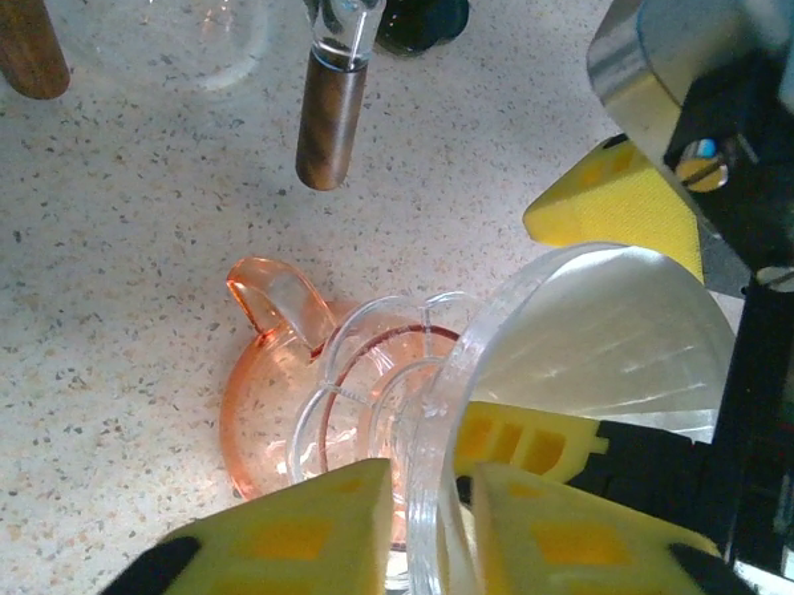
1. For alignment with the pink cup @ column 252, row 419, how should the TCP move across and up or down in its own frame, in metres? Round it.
left 0.08 m, then down 0.08 m
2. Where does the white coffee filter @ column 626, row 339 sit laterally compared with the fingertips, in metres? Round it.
right 0.05 m
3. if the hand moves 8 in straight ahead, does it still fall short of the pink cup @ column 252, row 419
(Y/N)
N
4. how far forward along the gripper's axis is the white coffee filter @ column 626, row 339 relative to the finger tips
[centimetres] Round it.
5 cm
